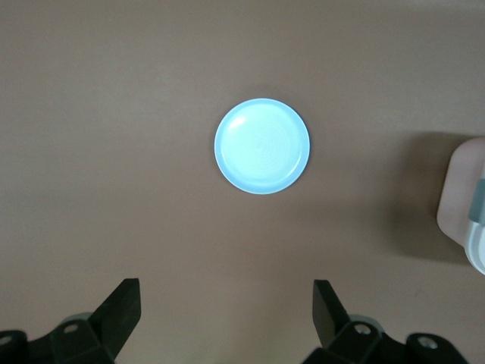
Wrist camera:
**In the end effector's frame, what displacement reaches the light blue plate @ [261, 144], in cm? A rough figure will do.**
Right 4 centimeters; up 11 centimeters; forward 43 centimeters

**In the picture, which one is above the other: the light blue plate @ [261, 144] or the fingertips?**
The light blue plate @ [261, 144]

